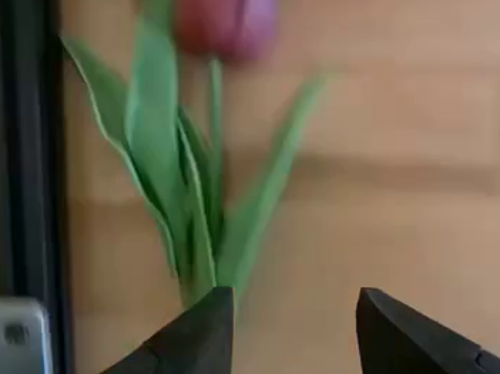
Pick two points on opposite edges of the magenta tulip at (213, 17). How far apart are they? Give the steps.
Actual size ≈ 3.3 cm
Endpoints: (177, 17), (275, 17)
Size in the image = 275 - 177 = 98 px
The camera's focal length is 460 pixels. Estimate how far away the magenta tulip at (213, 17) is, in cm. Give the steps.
Depth = focal length × actual size / size in the image = 460 × 3.3 / 98 = 15.5 cm
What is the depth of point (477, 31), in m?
0.160
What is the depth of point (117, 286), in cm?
18.2
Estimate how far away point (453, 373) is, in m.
0.064
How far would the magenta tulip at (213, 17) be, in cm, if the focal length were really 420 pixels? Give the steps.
Depth = focal length × actual size / size in the image = 420 × 3.3 / 98 = 14.1 cm
